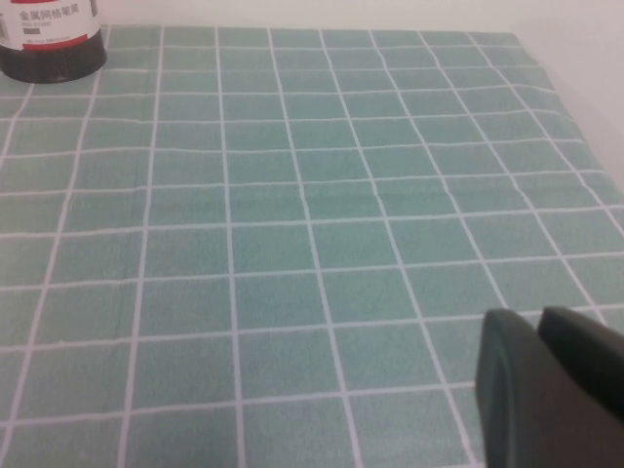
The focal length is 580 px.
Check: the point at (16, 253) nearer than 50 centimetres to camera? Return a boolean.
true

please estimate depth for the point at (114, 397)
Don't use digits.
twenty-six centimetres

How far would I have to move to get from the point at (240, 438) to the point at (114, 397) in a straight line? Don't use digits.
six centimetres

